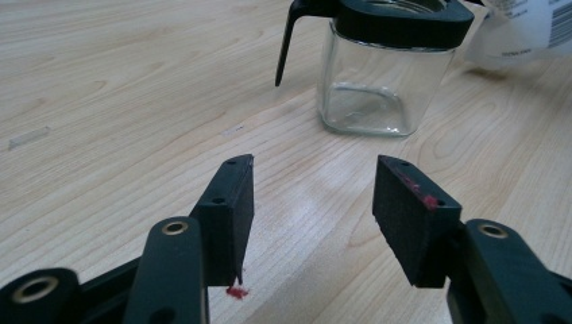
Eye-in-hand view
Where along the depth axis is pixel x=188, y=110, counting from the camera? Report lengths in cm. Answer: approx. 21.4 cm
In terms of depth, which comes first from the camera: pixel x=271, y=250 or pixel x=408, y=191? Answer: pixel x=408, y=191
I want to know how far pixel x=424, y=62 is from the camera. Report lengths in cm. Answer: approx. 16.4 cm
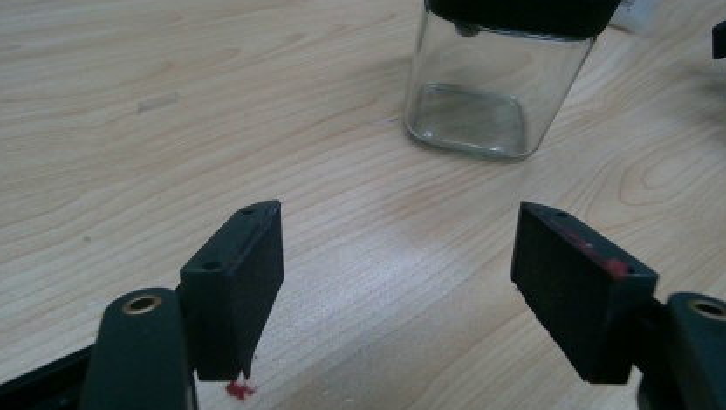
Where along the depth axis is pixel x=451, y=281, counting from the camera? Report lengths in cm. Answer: approx. 14.7 cm
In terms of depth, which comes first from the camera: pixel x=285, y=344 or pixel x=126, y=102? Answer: pixel x=285, y=344
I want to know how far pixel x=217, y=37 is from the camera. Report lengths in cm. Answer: approx. 26.1 cm
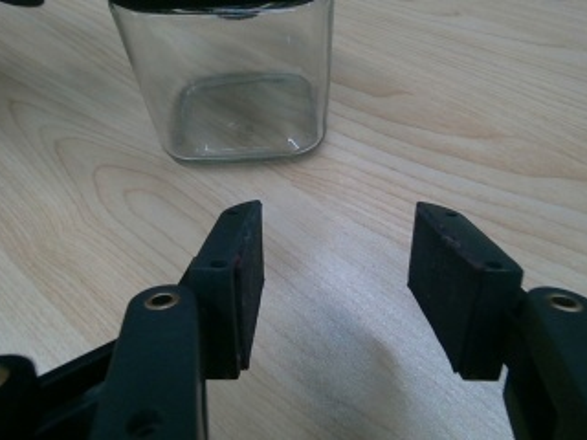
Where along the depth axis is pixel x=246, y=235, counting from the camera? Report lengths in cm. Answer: approx. 8.7 cm
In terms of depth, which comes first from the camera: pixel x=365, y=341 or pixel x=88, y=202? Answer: pixel x=365, y=341
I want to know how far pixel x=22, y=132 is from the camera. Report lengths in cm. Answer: approx. 18.7 cm
